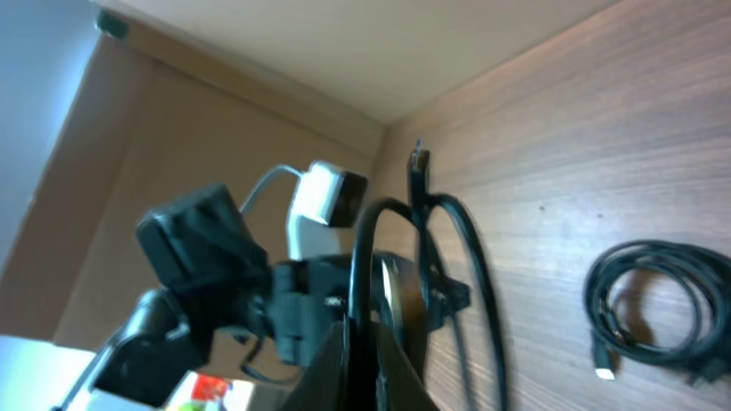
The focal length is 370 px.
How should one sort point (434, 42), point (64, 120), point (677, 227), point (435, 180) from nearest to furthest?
point (677, 227), point (434, 42), point (435, 180), point (64, 120)

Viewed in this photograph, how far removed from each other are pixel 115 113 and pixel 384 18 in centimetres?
67.5

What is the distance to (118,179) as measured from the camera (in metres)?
0.88

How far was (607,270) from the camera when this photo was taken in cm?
36.7

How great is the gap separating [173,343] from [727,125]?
514 millimetres

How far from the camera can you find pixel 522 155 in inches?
22.24

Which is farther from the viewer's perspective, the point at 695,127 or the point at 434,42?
the point at 434,42

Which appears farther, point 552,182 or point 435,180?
point 435,180

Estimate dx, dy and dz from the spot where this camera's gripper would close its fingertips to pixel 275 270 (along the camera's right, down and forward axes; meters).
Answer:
(-0.056, 0.008, 0.146)

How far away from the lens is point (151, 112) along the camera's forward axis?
0.90m

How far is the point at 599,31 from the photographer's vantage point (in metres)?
0.51

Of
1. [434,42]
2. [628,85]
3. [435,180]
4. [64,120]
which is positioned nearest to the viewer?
[628,85]

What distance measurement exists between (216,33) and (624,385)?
38.20 inches

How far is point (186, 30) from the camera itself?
88.3cm

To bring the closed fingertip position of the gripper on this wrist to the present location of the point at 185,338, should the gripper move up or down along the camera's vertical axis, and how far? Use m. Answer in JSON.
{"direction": "down", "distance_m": 0.065}

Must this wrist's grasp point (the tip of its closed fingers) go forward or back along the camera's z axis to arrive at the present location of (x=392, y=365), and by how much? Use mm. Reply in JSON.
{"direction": "back", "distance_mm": 26}

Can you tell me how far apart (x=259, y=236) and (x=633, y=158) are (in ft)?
2.71

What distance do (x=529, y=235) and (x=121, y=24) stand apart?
1.00 meters

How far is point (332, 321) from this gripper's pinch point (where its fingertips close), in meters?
0.12

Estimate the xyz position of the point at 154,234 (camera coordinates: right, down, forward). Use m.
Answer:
(-0.151, 0.022, 0.268)

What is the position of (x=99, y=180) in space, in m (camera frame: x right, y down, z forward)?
(-0.620, -0.055, 0.870)

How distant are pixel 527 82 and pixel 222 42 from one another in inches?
27.73

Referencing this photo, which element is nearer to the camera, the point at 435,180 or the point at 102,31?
the point at 435,180

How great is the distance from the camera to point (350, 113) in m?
1.06

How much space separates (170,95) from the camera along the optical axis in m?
0.92

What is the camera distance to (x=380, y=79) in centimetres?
86.1

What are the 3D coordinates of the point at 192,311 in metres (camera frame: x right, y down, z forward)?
(-0.131, 0.083, 0.286)
